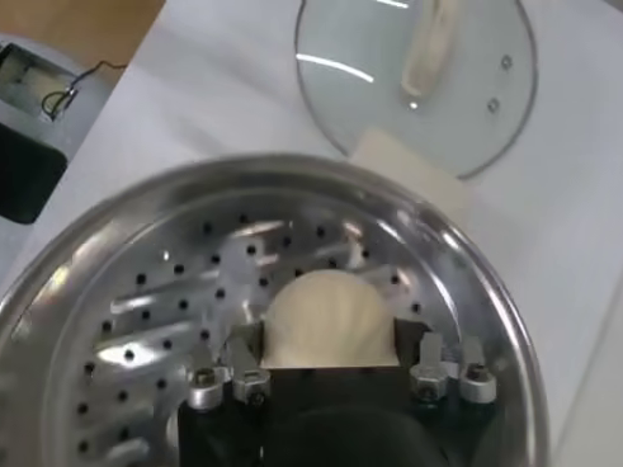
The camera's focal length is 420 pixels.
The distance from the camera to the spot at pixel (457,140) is 0.469 m.
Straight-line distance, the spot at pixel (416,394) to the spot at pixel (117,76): 1.152 m.
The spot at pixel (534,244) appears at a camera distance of 0.466 m.
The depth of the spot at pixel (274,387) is 0.151 m.
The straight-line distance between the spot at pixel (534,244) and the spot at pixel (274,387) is 0.414 m.
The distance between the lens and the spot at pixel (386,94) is 0.463 m.
